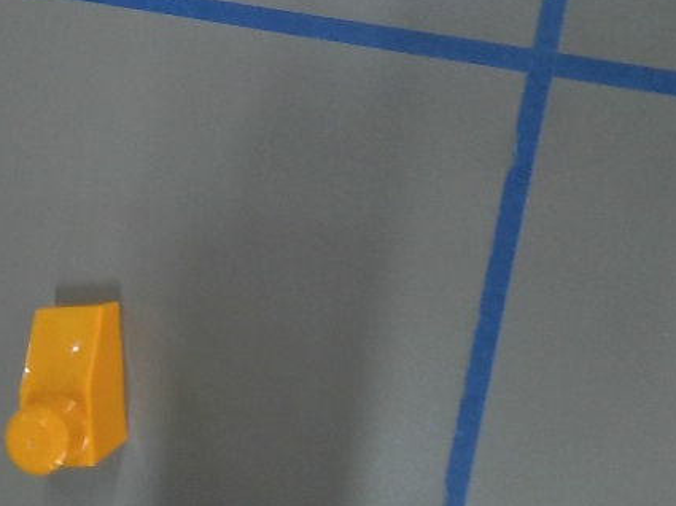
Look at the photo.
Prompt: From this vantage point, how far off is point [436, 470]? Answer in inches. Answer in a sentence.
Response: The camera is separated from point [436, 470] by 12.7 in.

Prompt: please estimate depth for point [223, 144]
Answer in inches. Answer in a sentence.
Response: Point [223, 144] is at a depth of 12.7 in.

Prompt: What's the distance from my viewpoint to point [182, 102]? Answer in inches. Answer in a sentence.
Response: The depth at point [182, 102] is 12.8 in.

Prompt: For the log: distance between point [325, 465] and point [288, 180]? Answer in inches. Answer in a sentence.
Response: Between point [325, 465] and point [288, 180], the distance is 4.9 in.

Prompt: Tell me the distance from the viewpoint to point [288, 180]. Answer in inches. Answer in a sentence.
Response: Looking through the camera, point [288, 180] is about 12.7 in away.

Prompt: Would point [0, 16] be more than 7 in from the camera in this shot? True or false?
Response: true

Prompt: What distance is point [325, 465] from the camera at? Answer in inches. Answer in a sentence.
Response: Point [325, 465] is at a depth of 12.8 in.

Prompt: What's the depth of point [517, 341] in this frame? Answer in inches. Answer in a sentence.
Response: Looking through the camera, point [517, 341] is about 12.5 in away.

